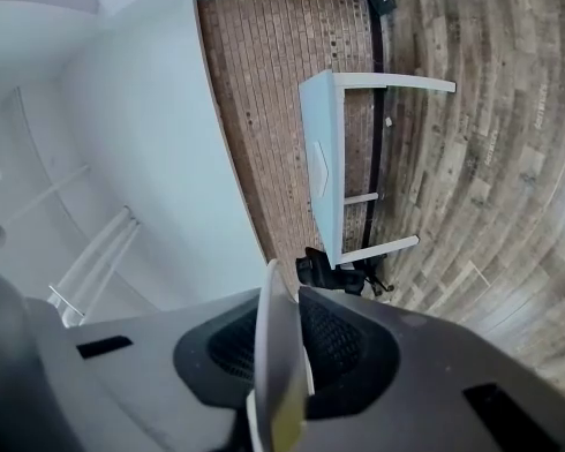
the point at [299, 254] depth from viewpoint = 246 cm.
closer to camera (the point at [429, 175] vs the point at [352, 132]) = The point at [429, 175].
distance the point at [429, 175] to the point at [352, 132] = 79 cm.
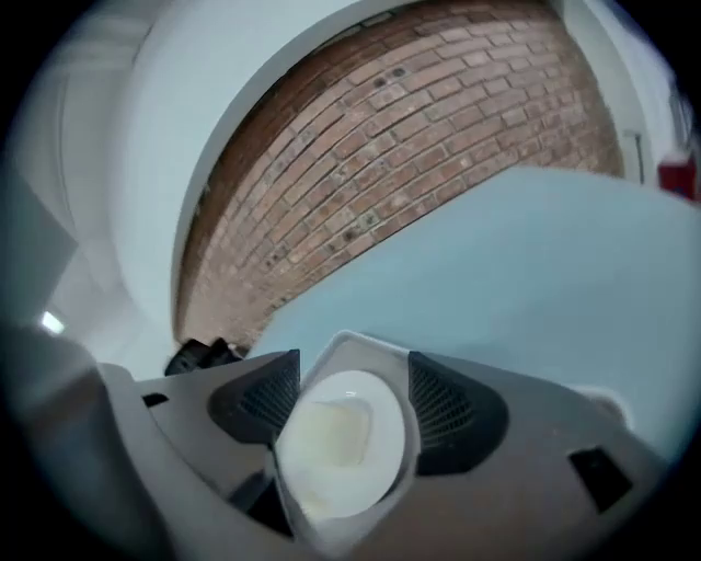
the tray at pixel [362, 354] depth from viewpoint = 21 cm.
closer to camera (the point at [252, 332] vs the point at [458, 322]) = The point at [458, 322].
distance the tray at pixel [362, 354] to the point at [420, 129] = 62 cm.
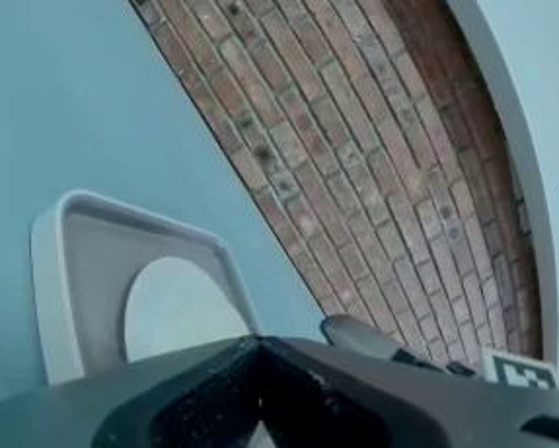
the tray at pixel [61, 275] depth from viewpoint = 13 cm.
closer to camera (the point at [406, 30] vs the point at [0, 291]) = The point at [0, 291].
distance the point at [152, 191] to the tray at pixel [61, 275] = 19 cm.
